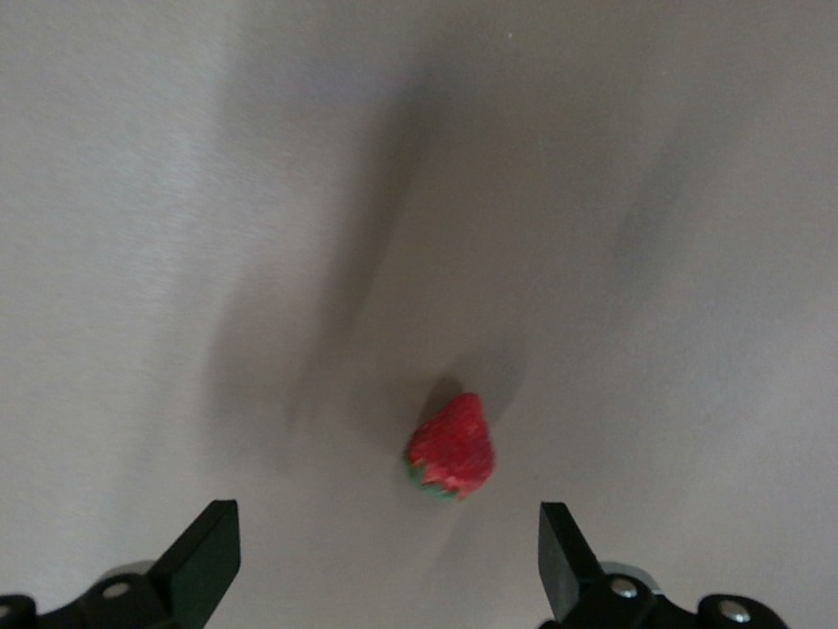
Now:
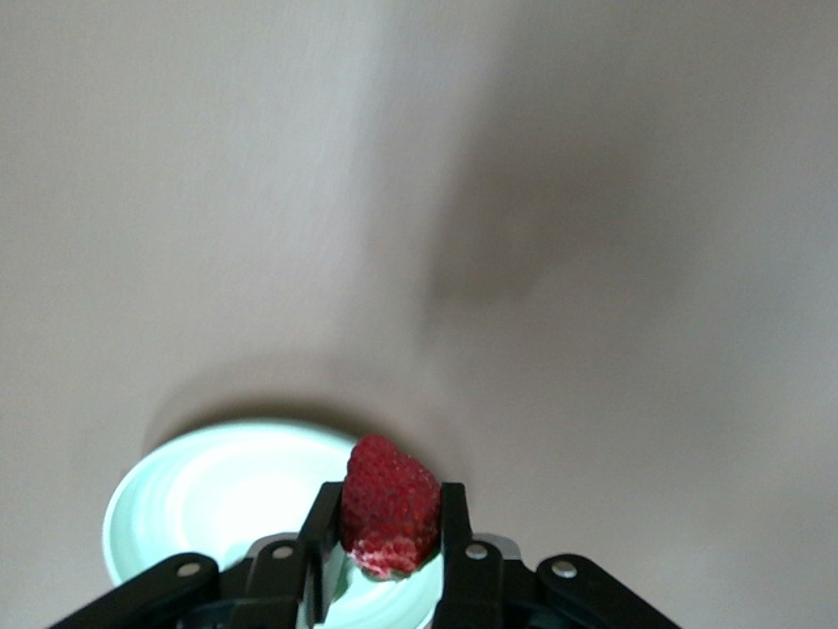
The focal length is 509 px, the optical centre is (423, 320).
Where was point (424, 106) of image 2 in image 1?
out of view
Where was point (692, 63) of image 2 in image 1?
[212, 440]
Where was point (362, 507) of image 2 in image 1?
moved
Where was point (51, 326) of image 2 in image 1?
out of view
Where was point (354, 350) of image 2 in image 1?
out of view
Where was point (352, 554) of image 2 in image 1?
moved
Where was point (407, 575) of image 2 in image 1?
moved
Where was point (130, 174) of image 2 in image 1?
out of view
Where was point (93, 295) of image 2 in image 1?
out of view
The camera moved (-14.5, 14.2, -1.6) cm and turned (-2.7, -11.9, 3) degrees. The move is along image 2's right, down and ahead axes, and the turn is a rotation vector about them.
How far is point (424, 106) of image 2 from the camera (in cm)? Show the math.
Match in image 1: out of view, so can't triangulate
Depth by eye ≈ 21.6 cm
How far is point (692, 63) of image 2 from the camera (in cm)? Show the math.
Match in image 1: (212, 440)
Lens distortion: small
With the camera's turn undone = (212, 440) rotated by (2.7, 11.9, -3) degrees = (334, 416)
Shift in x = 334 − 692 = -358 px
Pixels from centre = 334 − 423 = -89 px
Depth = (focal length × move right − pixels from centre × move ahead) ÷ shift = (509 × (-14.5) − (-89) × (-1.6)) ÷ (-358) = (-7380.5 − 142.4) ÷ (-358) = -7522.9 ÷ (-358) = 21.0 cm
